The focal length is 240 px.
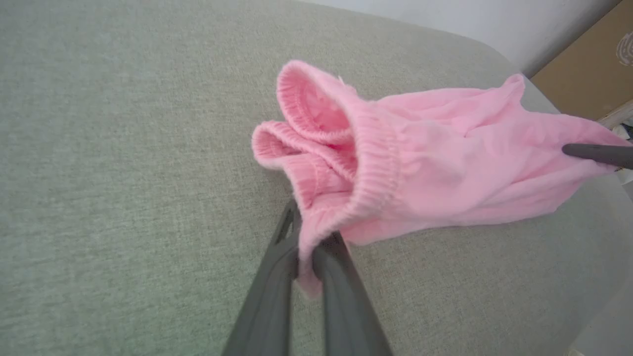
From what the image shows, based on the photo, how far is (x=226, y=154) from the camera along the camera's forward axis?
5.86 inches

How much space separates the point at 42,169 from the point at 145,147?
4.7cm

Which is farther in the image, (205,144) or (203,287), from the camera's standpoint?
(205,144)

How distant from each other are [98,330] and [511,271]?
0.262 meters

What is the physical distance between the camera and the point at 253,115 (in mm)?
170

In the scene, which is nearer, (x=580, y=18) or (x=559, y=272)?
(x=559, y=272)

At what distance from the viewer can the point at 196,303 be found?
11.5cm

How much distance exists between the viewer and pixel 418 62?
0.301 meters

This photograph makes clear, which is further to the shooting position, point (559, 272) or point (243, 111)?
point (559, 272)

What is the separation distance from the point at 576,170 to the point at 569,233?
6.7cm

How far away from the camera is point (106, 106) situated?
0.142 meters

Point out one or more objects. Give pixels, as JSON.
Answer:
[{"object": "ribbed waistband", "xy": [368, 178]}]

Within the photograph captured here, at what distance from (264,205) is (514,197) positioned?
200 millimetres

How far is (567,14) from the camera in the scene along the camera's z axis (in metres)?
0.666

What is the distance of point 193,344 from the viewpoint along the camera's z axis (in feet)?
0.357

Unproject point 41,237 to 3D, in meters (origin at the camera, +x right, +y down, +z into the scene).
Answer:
(-0.122, 0.029, 0.103)

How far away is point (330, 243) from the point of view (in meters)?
0.076

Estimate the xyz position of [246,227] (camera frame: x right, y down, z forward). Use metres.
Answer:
(-0.037, 0.030, 0.135)
